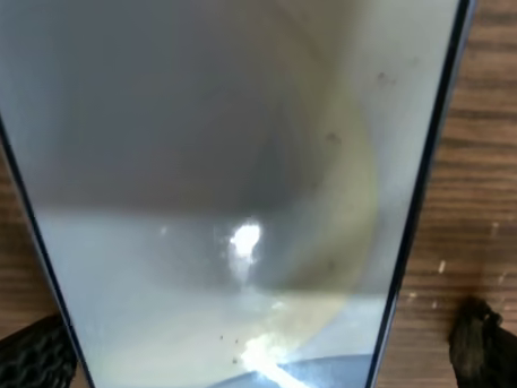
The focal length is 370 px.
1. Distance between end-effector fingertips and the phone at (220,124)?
5.7 cm.
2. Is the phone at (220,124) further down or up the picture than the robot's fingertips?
Up.
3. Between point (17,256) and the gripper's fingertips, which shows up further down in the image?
The gripper's fingertips.
